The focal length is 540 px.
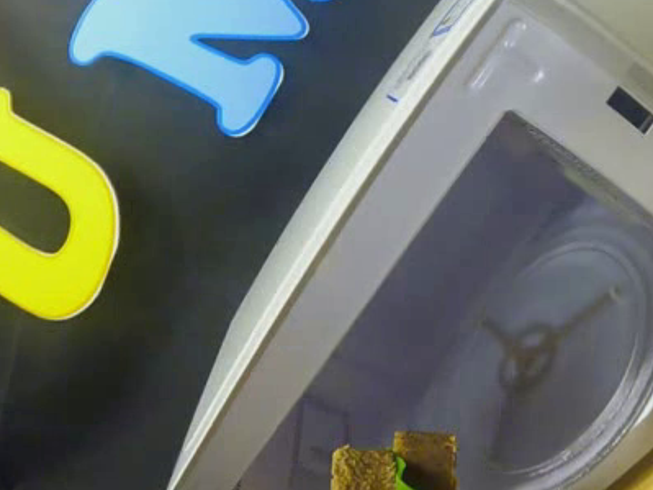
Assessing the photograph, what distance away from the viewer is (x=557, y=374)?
0.30 meters

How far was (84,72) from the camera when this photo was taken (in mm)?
613

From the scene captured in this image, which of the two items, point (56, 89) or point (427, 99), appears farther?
point (56, 89)

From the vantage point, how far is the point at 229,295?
0.69 meters

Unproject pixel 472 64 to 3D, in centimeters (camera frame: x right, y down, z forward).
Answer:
(4.5, -6.9, 16.2)

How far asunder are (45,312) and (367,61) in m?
0.60

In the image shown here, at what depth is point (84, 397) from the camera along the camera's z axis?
75.4 cm

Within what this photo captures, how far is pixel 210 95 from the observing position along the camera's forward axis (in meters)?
0.61

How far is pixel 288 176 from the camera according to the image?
0.64 metres

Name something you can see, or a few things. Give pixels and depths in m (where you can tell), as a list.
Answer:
- microwave (578, 182)
- glass turntable (553, 338)
- door (328, 313): 0.198 m

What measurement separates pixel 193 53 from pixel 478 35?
20.45 inches

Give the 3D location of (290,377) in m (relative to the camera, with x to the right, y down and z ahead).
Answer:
(-0.015, 0.060, 0.208)

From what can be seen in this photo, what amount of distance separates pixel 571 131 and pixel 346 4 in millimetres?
487

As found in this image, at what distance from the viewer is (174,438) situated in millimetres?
758

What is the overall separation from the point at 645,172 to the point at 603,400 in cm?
16.0

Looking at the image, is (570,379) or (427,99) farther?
(570,379)

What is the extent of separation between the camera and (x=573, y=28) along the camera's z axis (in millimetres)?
149

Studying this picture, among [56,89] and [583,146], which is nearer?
[583,146]
